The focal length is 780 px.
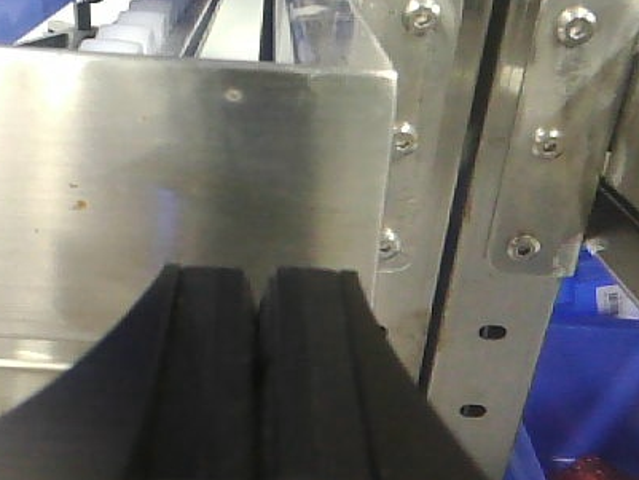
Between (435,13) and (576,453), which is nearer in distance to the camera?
(435,13)

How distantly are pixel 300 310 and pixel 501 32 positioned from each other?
21.1 centimetres

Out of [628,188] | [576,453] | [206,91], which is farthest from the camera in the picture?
[576,453]

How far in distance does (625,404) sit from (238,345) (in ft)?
3.052

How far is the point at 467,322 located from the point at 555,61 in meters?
0.124

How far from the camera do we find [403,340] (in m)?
0.364

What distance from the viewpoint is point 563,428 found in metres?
0.949

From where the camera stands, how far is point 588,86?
0.999 ft

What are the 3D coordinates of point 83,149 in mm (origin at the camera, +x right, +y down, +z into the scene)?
(-48, -18, 155)

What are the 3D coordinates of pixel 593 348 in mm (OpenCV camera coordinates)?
(292, 114, 904)

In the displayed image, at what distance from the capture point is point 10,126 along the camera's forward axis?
0.517 feet

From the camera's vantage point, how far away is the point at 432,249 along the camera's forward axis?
33.7 centimetres

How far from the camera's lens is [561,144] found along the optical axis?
1.041ft

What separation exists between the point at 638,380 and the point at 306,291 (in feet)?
2.952

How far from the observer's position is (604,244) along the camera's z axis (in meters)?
0.341

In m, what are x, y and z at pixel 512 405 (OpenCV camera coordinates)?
(0.088, 0.076, 0.389)

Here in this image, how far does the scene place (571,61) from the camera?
0.976 ft

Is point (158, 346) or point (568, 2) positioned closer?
point (158, 346)

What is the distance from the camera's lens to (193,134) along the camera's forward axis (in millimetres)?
147

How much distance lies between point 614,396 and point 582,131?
0.696 m

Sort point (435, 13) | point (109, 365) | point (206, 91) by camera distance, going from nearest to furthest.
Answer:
point (109, 365)
point (206, 91)
point (435, 13)

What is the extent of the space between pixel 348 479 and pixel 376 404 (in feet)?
0.048
